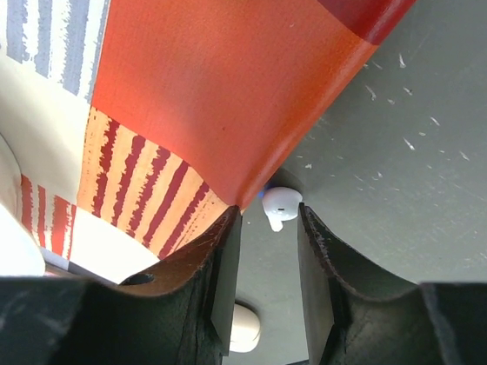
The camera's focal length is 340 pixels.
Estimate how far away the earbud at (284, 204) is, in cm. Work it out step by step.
Real size ≈ 1.8 cm
Edges: (265, 213), (301, 198)
Size in the image = sqrt((301 - 265)^2 + (213 - 198)^2) = 39 px
Distance from the camera = focal length * real size / size in the image = 340 * 1.8 / 39 = 15.7 cm
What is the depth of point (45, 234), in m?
0.251
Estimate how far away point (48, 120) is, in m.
0.164
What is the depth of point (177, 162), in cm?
15.7
